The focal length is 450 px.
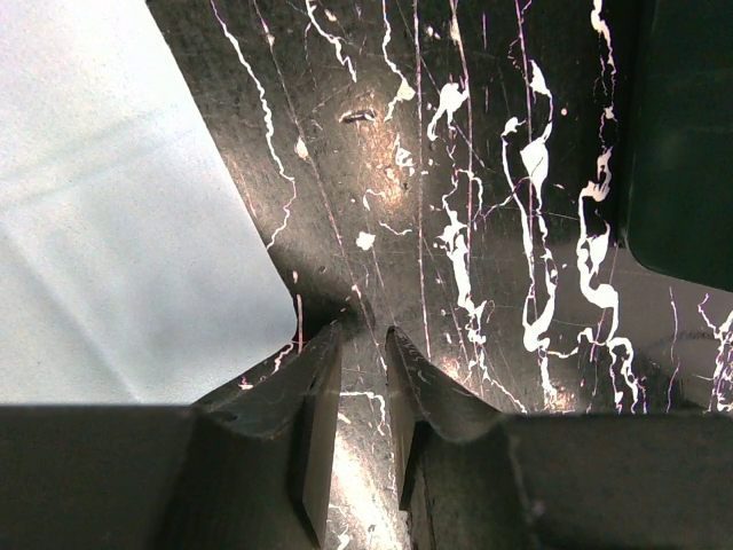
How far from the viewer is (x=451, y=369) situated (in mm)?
183

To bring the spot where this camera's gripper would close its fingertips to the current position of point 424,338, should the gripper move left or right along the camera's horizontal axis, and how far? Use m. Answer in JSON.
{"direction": "right", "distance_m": 0.024}

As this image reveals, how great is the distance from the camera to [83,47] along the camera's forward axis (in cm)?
10.1

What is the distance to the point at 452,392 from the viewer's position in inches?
3.53

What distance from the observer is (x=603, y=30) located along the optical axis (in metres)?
0.175

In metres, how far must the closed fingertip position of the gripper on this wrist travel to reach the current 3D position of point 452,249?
0.049

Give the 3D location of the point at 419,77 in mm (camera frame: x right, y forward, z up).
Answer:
(17, 143, 65)

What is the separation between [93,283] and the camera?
0.114 meters

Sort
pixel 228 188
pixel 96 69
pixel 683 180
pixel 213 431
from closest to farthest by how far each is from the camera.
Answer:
pixel 213 431 → pixel 96 69 → pixel 228 188 → pixel 683 180

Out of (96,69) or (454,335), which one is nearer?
(96,69)

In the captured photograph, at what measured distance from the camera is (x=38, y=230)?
0.106 metres

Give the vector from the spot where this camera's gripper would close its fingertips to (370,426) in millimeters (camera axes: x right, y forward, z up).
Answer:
(3, 22, -37)

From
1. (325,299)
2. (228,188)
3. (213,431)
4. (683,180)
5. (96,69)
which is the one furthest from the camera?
(683,180)

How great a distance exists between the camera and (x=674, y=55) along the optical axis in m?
0.162

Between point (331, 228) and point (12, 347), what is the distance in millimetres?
90

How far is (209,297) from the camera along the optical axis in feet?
0.423

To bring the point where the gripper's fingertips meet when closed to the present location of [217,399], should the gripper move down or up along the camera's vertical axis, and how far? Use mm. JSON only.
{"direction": "down", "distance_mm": 18}

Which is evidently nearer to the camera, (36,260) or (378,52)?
(36,260)

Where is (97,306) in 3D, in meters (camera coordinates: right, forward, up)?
(-0.071, 0.116, -0.007)

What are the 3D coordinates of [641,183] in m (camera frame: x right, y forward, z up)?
(0.116, 0.187, 0.040)

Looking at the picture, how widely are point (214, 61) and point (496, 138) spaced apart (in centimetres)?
10.0

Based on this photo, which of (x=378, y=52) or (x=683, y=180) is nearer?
(x=378, y=52)

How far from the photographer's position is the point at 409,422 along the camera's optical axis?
3.36 inches

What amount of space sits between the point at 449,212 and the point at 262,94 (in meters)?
0.076

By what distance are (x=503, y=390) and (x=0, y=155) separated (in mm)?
194

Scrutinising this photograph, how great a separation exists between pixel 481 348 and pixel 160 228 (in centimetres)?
13.2

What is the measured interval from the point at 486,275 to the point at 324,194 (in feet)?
0.253
